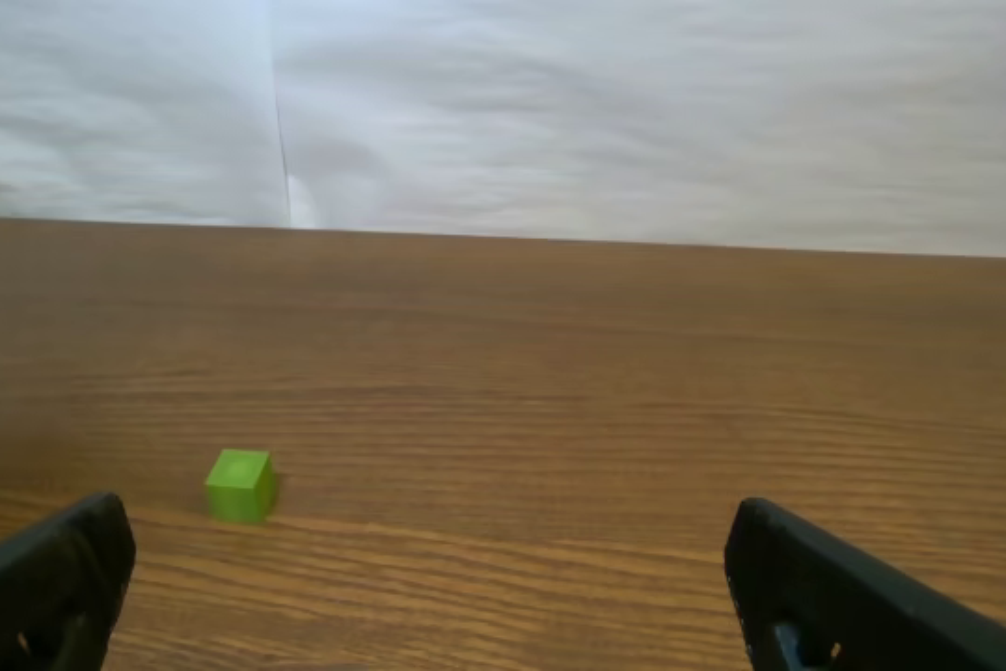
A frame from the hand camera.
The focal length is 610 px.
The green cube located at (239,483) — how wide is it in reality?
1.4 inches
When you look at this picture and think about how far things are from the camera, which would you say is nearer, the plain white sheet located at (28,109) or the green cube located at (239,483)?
the green cube
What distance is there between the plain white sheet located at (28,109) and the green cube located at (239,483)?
21.8 inches
